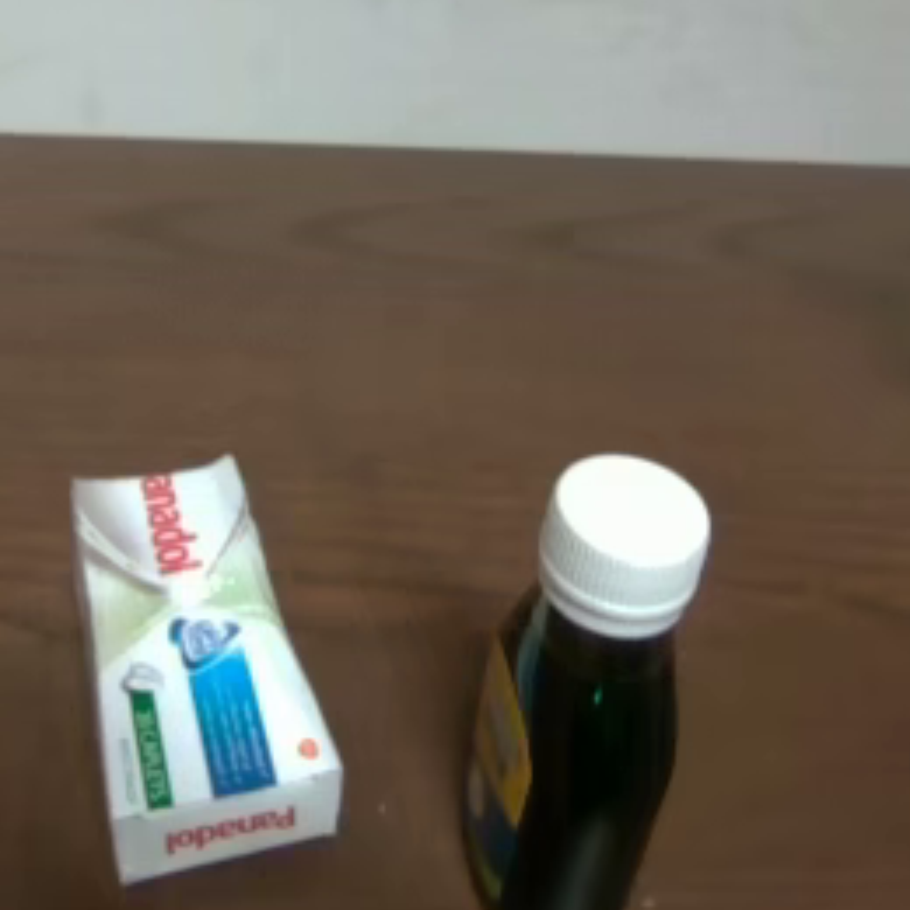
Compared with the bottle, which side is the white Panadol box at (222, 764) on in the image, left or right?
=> left
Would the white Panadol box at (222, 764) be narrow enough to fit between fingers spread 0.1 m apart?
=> Yes.
